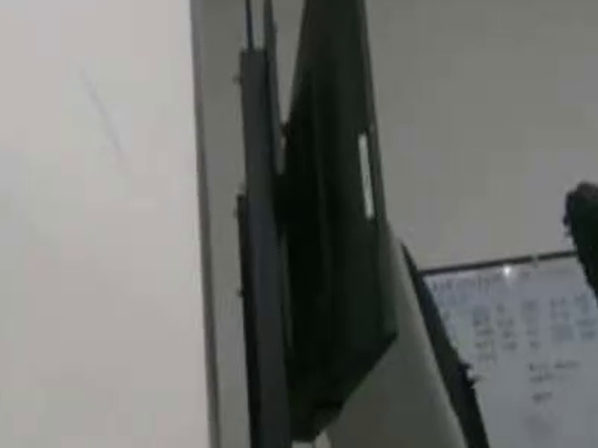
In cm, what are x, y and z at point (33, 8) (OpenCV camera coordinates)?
(-38.6, -23.5, 100.5)

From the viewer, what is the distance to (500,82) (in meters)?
3.377

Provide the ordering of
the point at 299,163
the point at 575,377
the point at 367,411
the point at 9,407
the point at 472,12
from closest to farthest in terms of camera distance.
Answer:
the point at 9,407 → the point at 299,163 → the point at 367,411 → the point at 575,377 → the point at 472,12

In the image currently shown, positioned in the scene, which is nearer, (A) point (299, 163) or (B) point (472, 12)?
(A) point (299, 163)

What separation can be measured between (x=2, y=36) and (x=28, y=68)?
0.058 metres

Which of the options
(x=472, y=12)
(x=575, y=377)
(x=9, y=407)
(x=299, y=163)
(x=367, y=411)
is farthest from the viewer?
(x=472, y=12)

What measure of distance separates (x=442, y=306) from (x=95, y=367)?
6.904 ft

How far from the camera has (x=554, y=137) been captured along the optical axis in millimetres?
3316

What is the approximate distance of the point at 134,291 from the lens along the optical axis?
929 mm

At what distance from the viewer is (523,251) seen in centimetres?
317.1

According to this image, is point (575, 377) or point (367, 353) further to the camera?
point (575, 377)

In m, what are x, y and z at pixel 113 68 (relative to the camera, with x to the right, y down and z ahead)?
(-0.262, -0.164, 0.996)

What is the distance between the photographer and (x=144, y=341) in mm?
917

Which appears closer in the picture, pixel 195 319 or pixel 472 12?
pixel 195 319

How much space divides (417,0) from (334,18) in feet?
8.446

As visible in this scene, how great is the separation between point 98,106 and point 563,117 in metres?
2.770

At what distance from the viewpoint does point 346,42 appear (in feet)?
3.229

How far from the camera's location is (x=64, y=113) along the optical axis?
97.5 cm

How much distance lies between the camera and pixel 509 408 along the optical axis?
2.781m

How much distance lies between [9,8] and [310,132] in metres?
0.470

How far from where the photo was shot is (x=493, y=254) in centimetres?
315.8

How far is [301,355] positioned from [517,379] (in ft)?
5.982

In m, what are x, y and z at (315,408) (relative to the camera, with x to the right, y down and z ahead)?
(0.023, 0.232, 1.253)
